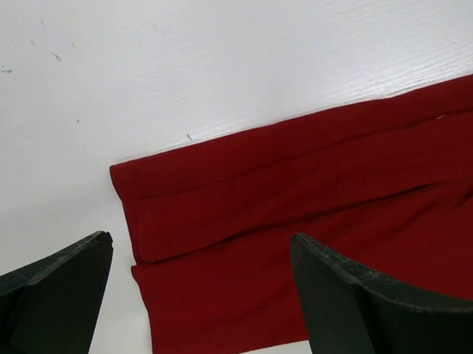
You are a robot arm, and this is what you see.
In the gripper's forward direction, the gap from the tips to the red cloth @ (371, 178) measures 104mm.
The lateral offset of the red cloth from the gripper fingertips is 141mm to the right.
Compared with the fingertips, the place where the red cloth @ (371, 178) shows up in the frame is higher.
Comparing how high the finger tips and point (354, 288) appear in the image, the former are higher.
